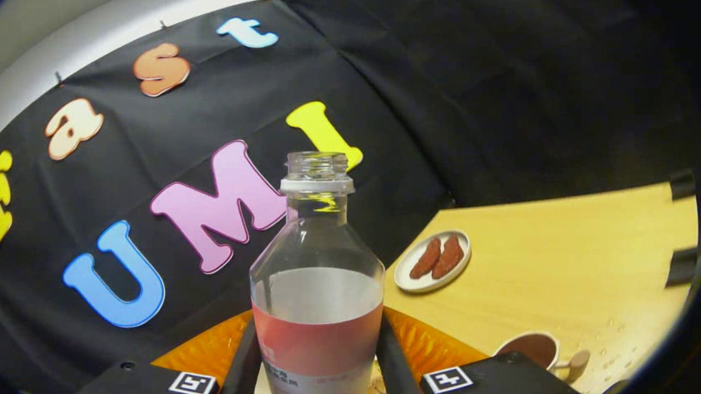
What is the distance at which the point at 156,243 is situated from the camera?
0.586 m

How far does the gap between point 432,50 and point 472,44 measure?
0.524ft

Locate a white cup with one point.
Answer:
(538, 348)

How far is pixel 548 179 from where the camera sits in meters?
0.839

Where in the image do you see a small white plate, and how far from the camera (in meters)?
(436, 261), 0.636 meters

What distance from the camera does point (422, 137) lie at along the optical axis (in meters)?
1.083

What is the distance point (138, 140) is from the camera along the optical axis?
615mm

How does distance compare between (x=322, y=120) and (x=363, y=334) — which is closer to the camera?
(x=363, y=334)

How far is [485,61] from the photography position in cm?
75.2

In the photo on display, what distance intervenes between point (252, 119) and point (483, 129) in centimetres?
81.5

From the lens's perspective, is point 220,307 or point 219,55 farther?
point 219,55

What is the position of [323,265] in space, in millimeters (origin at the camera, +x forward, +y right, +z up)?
(101, -10, -30)

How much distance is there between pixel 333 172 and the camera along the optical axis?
0.361 ft

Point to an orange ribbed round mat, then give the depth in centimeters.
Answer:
(202,351), 8.5 centimeters

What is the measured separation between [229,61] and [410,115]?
2.440 feet

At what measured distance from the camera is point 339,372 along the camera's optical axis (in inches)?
3.87

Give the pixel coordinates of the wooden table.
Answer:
(573,263)

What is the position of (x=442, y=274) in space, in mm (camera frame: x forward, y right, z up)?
(576, 212, -200)

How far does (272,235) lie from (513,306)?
2.068 ft

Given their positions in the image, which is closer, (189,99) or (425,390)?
(425,390)

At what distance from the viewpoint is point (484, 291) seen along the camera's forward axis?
0.463m
